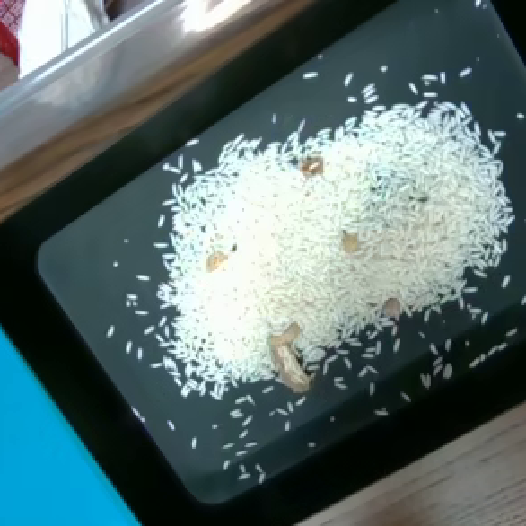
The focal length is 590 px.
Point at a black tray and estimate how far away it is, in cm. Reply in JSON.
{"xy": [61, 259], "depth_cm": 29.5}
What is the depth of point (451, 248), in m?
0.280
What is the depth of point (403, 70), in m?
0.266
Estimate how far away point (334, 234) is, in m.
0.281
